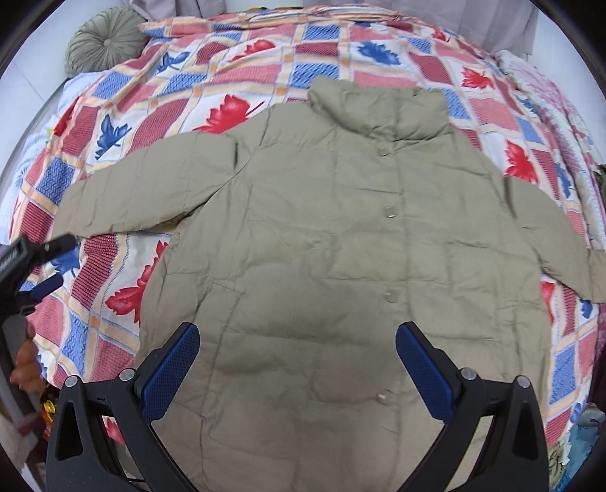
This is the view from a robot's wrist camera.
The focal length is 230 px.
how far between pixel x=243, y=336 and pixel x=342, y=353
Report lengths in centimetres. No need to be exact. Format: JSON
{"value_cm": 10}
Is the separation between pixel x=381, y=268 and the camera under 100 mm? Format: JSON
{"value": false}
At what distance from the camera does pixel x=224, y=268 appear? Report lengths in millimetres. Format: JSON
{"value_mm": 244}
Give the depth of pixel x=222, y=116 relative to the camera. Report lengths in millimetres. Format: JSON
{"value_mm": 353}
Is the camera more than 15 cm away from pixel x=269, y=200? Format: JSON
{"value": true}
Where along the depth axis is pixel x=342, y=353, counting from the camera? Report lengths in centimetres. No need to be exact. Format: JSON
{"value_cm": 20}
